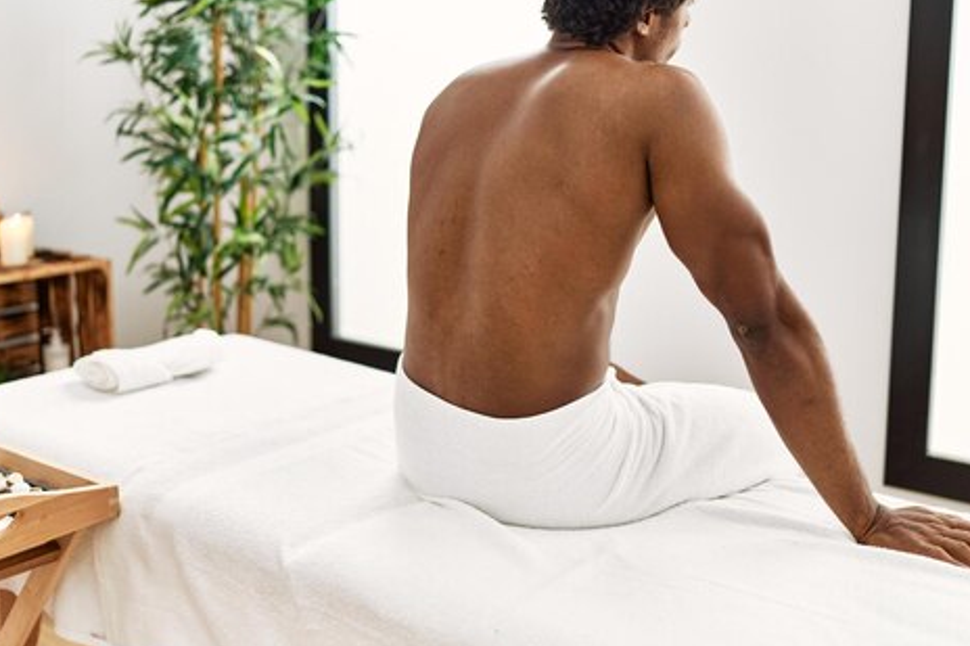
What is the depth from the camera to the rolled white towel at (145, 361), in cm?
211.9
